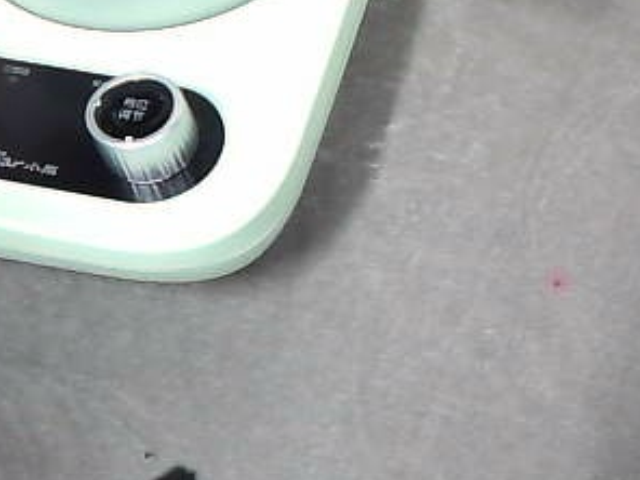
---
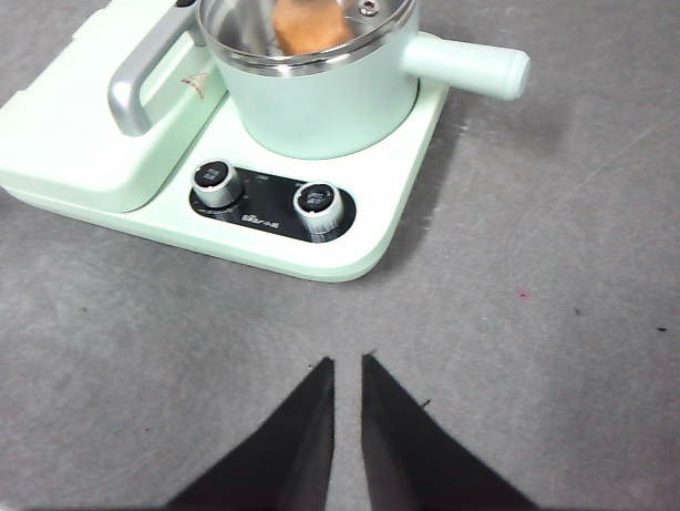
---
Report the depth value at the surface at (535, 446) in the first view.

The depth is 33.3 centimeters.

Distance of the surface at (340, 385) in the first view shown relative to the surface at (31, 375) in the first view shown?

approx 11.4 centimeters

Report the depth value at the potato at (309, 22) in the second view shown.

35.0 centimeters or so.

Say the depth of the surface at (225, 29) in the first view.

Its depth is about 37.6 centimeters.

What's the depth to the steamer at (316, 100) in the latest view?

I'd estimate 34.0 centimeters.

